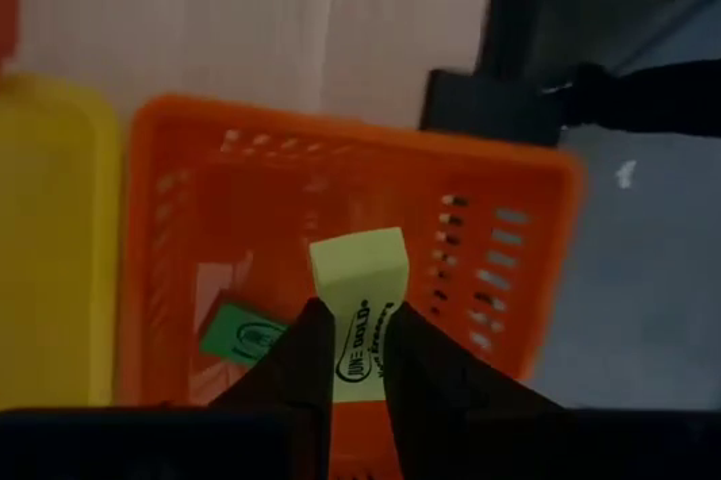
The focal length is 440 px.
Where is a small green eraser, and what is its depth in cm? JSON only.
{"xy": [241, 336], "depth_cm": 16.1}
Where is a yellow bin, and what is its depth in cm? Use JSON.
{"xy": [0, 329], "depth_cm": 14.5}
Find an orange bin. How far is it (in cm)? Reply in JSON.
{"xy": [259, 181], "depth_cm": 15.3}
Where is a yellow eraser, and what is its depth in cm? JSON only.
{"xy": [361, 258], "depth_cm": 10.0}
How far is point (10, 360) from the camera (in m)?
0.148
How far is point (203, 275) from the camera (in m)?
0.157
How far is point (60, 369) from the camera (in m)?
0.153
